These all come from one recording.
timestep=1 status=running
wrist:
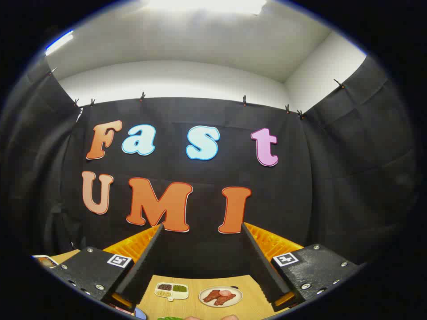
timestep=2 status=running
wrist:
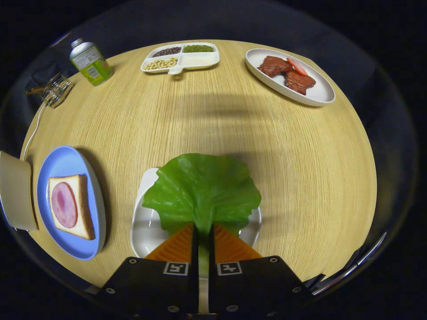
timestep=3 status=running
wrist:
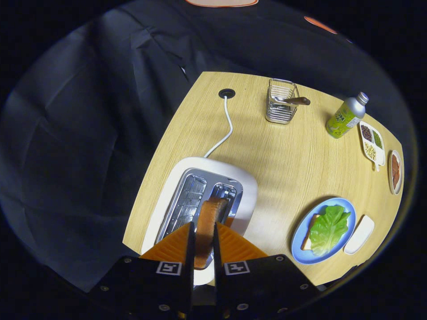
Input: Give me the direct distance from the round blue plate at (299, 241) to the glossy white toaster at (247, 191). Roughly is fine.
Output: 0.25 m
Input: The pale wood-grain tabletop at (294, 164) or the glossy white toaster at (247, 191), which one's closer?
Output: the glossy white toaster
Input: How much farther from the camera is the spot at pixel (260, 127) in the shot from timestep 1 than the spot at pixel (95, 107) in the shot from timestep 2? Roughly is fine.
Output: 0.71 m
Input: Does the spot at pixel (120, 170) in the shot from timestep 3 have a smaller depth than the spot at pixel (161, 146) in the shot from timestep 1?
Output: yes
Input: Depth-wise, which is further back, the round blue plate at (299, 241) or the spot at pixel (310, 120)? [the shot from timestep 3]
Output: the spot at pixel (310, 120)
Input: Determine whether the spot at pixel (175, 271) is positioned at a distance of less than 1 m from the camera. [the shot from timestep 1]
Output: yes
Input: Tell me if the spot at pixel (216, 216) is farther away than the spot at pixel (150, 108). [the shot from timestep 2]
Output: no
